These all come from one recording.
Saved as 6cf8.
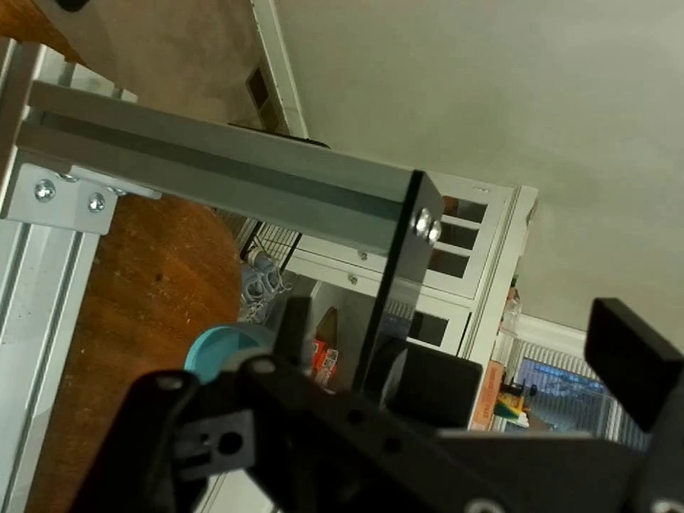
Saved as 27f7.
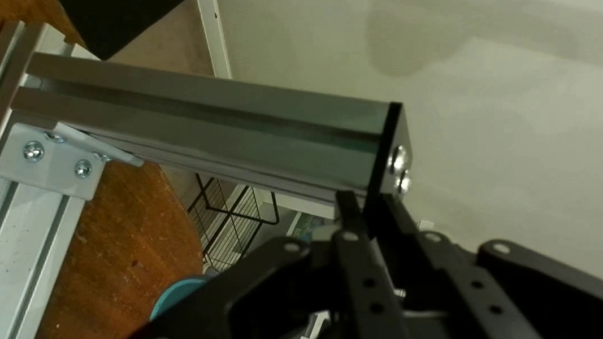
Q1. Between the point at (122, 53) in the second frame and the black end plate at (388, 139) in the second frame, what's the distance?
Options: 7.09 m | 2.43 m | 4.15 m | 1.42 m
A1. 1.42 m

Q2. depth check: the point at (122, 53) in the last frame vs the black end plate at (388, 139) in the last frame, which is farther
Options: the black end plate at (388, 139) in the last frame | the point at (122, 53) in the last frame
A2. the point at (122, 53) in the last frame

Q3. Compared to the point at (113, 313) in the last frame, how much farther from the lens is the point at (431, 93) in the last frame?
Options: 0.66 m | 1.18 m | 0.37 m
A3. 1.18 m

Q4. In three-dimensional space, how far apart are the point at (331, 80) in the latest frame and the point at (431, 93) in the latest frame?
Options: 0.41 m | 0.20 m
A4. 0.41 m

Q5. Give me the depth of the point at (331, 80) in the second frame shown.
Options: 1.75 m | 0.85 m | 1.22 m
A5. 1.75 m

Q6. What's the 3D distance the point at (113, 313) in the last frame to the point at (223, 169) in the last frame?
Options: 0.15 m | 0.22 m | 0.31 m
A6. 0.31 m

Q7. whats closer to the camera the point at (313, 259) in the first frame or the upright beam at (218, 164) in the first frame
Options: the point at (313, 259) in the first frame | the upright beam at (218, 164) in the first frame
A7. the upright beam at (218, 164) in the first frame

